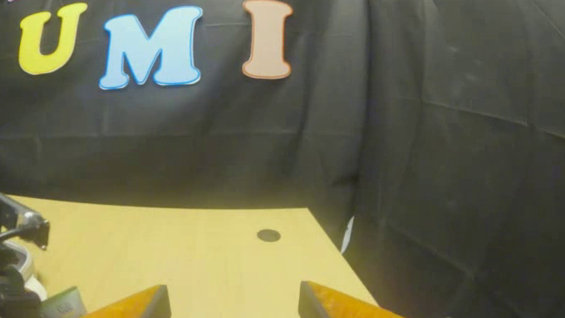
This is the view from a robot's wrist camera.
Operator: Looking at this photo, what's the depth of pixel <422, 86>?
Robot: 65.2 centimeters.
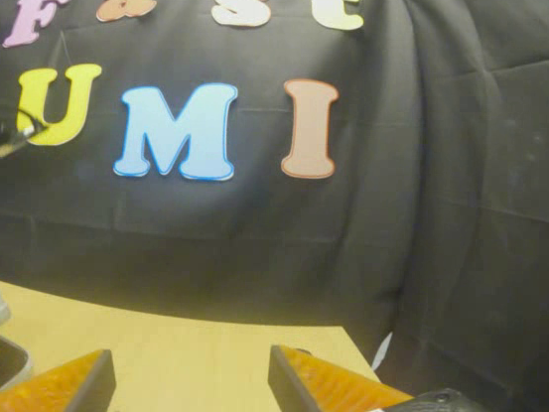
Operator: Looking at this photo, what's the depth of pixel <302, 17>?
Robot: 86.8 centimeters.
